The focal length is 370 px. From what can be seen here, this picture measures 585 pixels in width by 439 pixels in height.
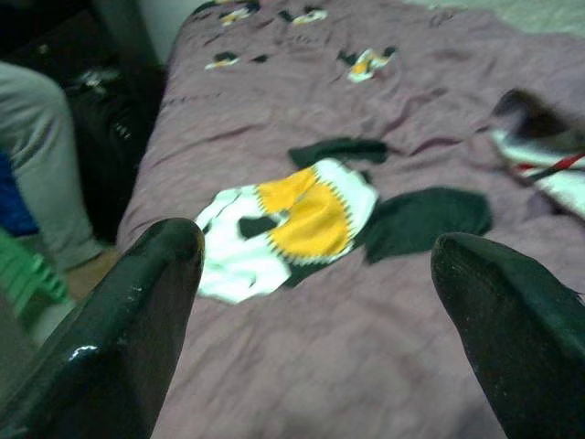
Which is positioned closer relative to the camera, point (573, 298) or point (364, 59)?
point (573, 298)

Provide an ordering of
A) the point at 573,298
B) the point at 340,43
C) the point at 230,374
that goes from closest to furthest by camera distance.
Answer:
the point at 573,298 < the point at 230,374 < the point at 340,43

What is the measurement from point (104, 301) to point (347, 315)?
158mm

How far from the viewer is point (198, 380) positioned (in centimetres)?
19.2

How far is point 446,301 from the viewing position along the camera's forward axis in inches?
3.82

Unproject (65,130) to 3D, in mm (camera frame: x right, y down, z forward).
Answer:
(-478, -185, 782)

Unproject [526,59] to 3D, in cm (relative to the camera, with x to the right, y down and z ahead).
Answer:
(30.2, -20.4, 47.5)

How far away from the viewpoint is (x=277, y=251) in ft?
0.944

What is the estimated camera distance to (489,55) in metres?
0.503

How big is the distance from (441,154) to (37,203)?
79.7 centimetres

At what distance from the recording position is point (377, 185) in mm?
329

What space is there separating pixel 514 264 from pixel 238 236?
0.267 m

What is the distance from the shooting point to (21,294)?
0.821 m

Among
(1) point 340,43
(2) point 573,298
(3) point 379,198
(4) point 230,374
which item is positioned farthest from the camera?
(1) point 340,43

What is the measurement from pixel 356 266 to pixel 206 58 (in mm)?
746

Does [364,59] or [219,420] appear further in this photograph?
[364,59]

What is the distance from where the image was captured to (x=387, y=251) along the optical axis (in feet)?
0.854

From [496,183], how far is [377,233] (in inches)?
4.10

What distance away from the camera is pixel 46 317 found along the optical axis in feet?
2.864

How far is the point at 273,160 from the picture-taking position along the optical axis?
41.4 cm

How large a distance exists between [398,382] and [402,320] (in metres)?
0.033

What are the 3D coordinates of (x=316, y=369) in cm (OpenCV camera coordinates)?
(1.2, 7.2, 17.6)

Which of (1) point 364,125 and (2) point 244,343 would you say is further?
(1) point 364,125
